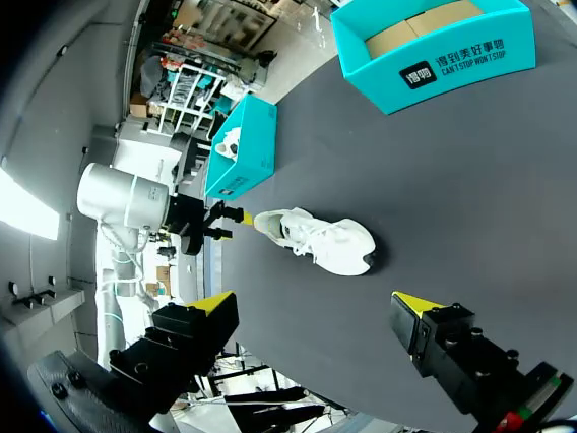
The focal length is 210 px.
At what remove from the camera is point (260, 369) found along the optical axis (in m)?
1.681

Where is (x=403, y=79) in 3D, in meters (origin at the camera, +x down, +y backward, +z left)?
(-0.236, -0.269, -0.188)

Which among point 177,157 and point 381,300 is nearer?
point 381,300

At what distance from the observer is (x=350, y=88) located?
463 millimetres

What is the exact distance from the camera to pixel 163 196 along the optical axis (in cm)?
34.7

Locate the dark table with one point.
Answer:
(503, 171)

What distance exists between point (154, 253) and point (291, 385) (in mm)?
3767

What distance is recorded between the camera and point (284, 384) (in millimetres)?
1716

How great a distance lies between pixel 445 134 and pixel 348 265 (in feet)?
0.964

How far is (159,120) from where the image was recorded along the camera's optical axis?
4102 millimetres

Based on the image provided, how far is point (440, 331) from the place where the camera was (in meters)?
0.052

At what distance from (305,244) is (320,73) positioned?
543 mm

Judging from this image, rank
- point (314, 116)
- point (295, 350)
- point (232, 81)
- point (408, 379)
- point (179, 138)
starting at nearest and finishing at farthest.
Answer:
point (408, 379), point (295, 350), point (314, 116), point (232, 81), point (179, 138)

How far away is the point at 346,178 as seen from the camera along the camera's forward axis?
1.466ft

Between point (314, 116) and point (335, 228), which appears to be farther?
point (314, 116)

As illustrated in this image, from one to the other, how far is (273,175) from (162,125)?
4.855 meters

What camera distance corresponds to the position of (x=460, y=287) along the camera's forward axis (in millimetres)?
231

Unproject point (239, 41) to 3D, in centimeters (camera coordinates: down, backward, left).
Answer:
(-404.7, -363.7, 130.3)
